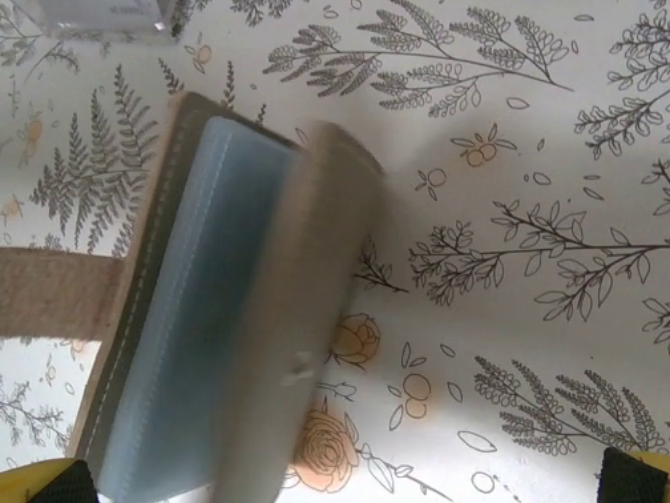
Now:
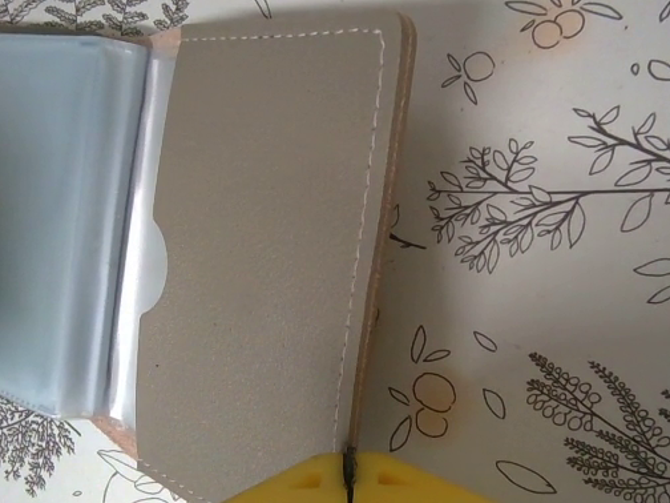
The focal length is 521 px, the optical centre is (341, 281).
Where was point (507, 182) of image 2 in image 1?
[456, 248]
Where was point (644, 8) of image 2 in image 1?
[528, 143]
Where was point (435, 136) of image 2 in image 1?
[412, 220]
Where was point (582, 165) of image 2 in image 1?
[500, 236]
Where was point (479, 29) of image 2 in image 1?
[436, 155]
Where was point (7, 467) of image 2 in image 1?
hidden
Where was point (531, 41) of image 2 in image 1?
[466, 162]
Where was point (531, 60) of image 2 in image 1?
[466, 173]
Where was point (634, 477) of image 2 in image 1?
[544, 435]
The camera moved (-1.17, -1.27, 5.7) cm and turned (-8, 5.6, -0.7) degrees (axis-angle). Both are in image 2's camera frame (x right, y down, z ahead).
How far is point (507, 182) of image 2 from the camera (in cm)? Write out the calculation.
In image 1: (456, 248)
Lens distortion: small
Without the rotation = (456, 248) rotated by (8, -5.6, 0.7) degrees = (406, 176)
Disparity in x = 406 - 507 = -101 px
Pixels from centre = 406 - 341 = 65 px
Depth = (focal length · move right - pixels from centre · move ahead) / disparity = (521 · (-1.17) - 65 · 5.7) / (-101) = (-609.57 - 370.5) / (-101) = -980.07 / (-101) = 9.7 cm
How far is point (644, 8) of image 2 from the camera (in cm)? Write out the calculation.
In image 1: (528, 143)
Lens distortion: small
Without the rotation = (528, 143) rotated by (8, -5.6, 0.7) degrees = (482, 69)
Disparity in x = 482 - 644 = -162 px
Pixels from centre = 482 - 341 = 141 px
Depth = (focal length · move right - pixels from centre · move ahead) / disparity = (521 · (-1.17) - 141 · 5.7) / (-162) = (-609.57 - 803.7) / (-162) = -1413.27 / (-162) = 8.7 cm
